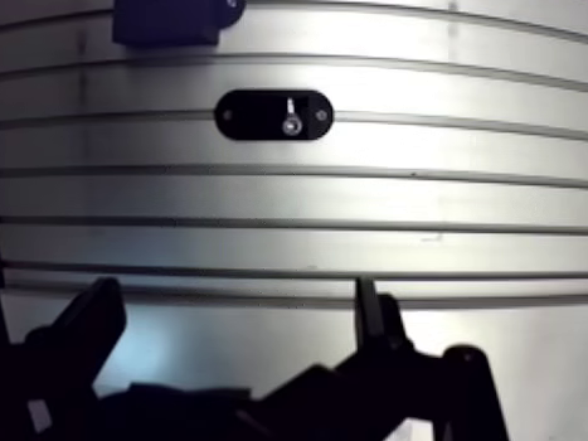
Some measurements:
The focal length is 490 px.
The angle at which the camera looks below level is 75 deg.
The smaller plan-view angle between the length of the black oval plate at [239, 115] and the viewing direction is 87 deg.
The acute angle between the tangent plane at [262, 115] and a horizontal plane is 5 deg.
